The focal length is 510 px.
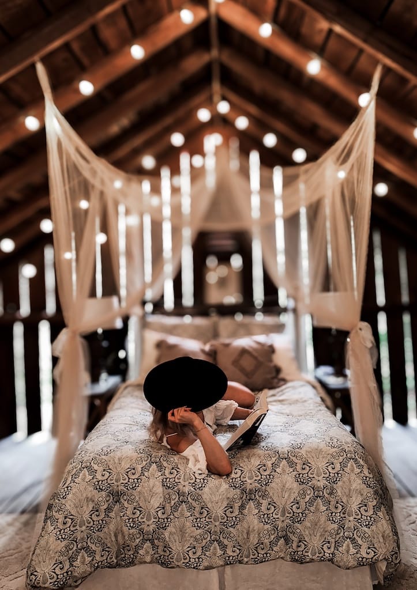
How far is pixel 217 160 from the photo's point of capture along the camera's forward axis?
13.9ft

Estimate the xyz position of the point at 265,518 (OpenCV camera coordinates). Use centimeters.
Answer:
(23, 89, 204)

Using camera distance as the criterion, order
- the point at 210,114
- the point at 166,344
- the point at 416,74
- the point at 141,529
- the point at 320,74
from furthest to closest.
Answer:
1. the point at 210,114
2. the point at 166,344
3. the point at 320,74
4. the point at 416,74
5. the point at 141,529

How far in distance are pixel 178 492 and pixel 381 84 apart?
263 cm

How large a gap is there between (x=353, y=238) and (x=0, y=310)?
3485 millimetres

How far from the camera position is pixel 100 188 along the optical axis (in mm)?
3191

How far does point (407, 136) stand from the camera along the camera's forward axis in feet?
10.4

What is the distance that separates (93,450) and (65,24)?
2129 millimetres

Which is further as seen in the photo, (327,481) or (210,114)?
(210,114)

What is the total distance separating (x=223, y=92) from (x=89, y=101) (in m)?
1.27

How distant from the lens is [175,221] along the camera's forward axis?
4.12m

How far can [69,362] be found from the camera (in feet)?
10.1

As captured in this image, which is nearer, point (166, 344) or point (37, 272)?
point (166, 344)

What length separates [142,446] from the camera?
230 centimetres

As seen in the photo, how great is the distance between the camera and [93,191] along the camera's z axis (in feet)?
10.3

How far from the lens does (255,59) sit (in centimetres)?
373

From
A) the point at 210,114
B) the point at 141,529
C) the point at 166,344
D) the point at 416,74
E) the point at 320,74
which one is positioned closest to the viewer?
the point at 141,529

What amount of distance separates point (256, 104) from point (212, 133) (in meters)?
0.71

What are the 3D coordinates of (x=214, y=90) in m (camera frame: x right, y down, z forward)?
(0.05, -1.73, 4.34)

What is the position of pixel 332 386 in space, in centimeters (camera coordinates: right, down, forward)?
(86, 64, 357)

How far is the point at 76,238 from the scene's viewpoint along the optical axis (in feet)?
9.75

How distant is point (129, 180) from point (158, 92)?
2.14 ft
